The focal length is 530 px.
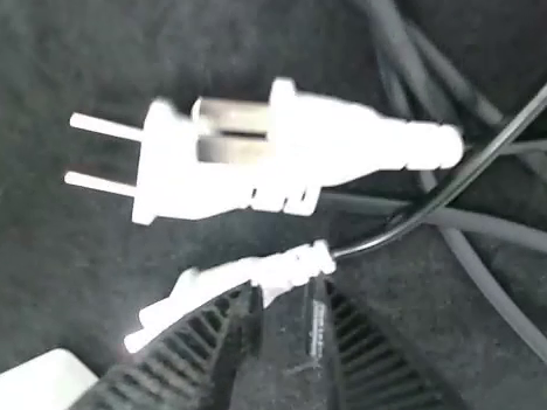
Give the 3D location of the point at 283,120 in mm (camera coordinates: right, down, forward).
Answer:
(2, -16, 101)

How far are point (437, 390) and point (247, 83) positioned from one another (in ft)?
0.222

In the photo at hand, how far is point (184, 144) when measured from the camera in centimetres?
10.3

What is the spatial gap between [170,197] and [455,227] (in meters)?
0.062

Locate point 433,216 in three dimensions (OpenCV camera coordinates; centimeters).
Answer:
(3.5, 0.3, 11.5)

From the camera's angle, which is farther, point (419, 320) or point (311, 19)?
point (419, 320)

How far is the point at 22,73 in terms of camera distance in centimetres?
10.8

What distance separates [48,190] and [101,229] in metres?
0.014

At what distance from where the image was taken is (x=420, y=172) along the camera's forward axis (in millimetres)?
113

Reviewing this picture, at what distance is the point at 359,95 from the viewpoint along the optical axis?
0.352ft

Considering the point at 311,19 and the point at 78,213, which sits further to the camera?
the point at 78,213

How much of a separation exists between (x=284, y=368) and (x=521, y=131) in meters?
0.086

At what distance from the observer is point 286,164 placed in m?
0.104

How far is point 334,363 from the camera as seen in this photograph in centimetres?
10.0

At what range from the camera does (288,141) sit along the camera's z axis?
0.332 feet

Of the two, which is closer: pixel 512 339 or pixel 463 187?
pixel 463 187

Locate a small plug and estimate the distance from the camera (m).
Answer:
(271, 270), 0.124 m

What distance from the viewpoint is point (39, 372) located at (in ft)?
0.460
